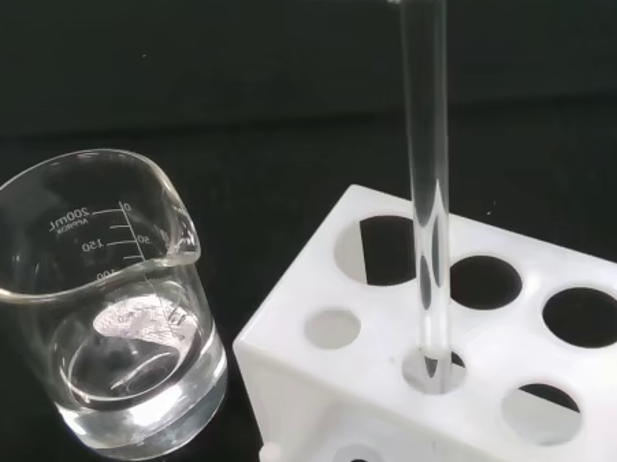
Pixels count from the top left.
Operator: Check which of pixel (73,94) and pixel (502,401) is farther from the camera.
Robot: pixel (73,94)
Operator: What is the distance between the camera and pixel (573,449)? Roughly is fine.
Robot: 204 mm
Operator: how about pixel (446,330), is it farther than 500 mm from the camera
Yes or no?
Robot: no
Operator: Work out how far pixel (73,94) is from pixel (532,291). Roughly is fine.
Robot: 332 mm
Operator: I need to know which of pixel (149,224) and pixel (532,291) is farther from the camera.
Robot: pixel (149,224)
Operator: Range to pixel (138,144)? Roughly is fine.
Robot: 444 mm
